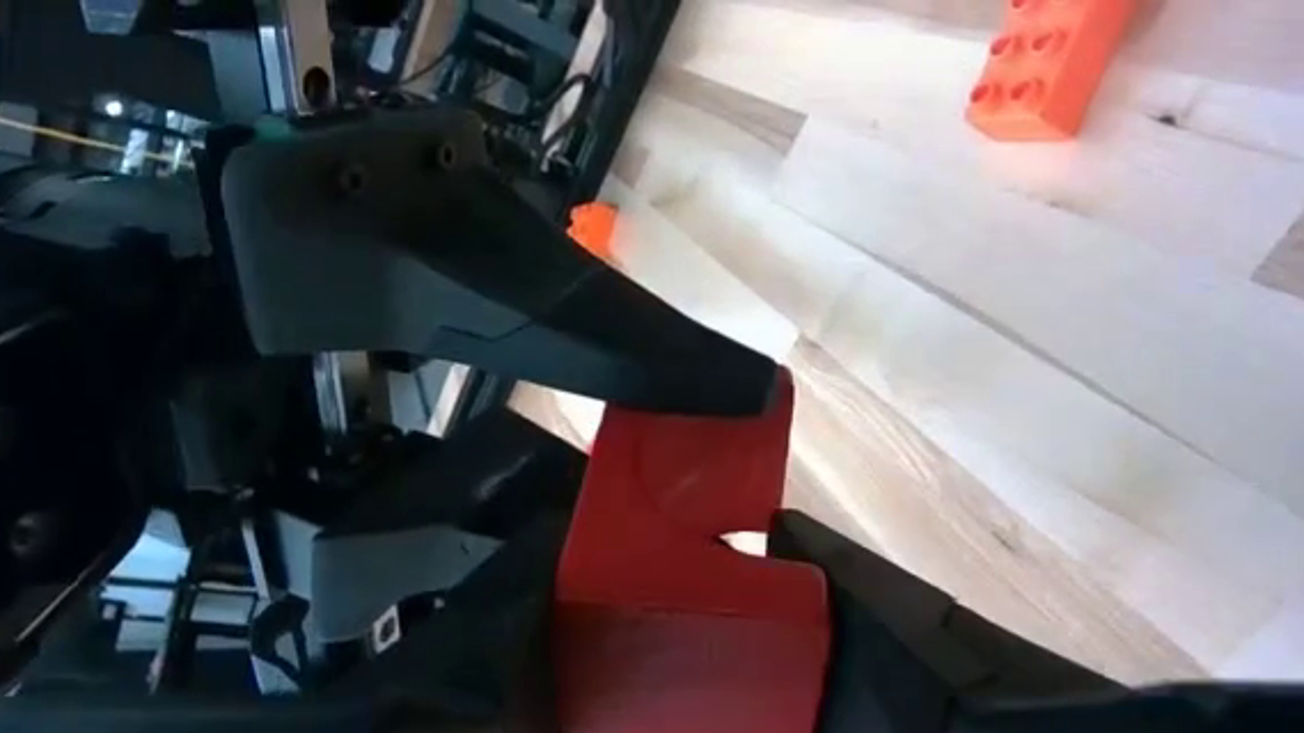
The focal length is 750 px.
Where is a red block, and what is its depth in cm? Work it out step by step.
Position in the image: (690, 619)
Endpoints: (558, 584), (823, 584)
Span in pixels = 823 - 558 = 265 px
True span ~ 3.0 cm
Distance from the camera = focal length * true span / span in pixels = 750 * 3.0 / 265 = 8.5 cm
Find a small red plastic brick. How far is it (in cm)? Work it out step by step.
Position in the image: (1053, 49)
Endpoints: (995, 40), (1098, 84)
Span in pixels = sqrt((1098 - 995)**2 + (84 - 40)**2) = 112 px
True span ~ 3.7 cm
Distance from the camera = focal length * true span / span in pixels = 750 * 3.7 / 112 = 24.8 cm
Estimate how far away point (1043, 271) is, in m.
0.245
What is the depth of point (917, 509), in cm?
26.8
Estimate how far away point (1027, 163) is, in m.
0.259
